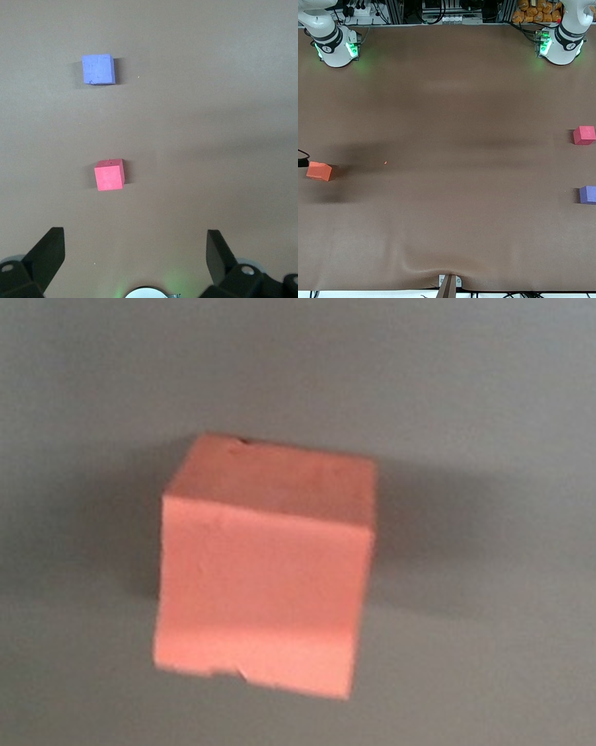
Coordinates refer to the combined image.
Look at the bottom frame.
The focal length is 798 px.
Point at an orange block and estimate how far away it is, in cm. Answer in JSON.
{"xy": [263, 570], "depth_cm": 24.0}
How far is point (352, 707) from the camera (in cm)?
32.3
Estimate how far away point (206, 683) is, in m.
0.323
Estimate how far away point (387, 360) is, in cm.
26.8
